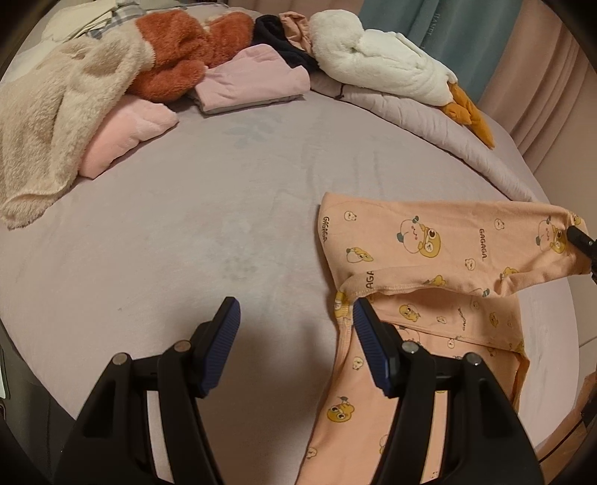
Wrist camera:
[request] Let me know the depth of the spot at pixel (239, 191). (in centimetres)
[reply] 26.5 centimetres
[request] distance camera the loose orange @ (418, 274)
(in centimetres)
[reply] No loose orange in this image
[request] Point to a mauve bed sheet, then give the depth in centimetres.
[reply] (209, 231), 22.5 centimetres
